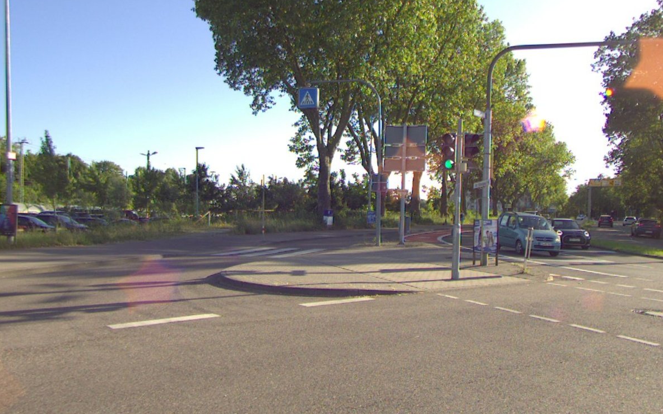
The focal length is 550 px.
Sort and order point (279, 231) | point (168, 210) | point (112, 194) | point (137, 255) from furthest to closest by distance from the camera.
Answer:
point (112, 194) > point (168, 210) > point (279, 231) > point (137, 255)

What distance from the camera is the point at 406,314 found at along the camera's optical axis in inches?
317

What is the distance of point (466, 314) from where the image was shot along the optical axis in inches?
320

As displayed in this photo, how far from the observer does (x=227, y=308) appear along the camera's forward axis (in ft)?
26.0

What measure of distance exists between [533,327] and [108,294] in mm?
6525

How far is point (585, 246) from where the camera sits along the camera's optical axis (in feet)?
88.0

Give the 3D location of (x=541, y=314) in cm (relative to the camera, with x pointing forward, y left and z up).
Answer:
(825, -309, -153)

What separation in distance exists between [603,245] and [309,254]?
18.4 metres

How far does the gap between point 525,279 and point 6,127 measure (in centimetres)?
1490

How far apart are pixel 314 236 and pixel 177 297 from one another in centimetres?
1886

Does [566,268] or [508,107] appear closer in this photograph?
[566,268]

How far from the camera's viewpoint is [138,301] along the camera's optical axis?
8.41 meters

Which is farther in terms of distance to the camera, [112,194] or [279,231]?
[112,194]

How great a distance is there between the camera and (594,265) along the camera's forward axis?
16.9 m

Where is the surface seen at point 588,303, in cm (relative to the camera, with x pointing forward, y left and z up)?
(951, -433, -157)

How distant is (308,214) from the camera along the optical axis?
36.5m

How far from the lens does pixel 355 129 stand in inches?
1823

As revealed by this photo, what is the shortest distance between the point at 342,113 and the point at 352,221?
7.39 meters

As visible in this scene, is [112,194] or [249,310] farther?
[112,194]

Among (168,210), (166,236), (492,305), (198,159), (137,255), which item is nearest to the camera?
(492,305)

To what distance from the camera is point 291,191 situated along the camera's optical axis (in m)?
43.1

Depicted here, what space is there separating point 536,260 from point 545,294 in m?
7.94

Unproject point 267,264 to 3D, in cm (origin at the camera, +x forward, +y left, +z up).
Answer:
(1261, 150, -127)
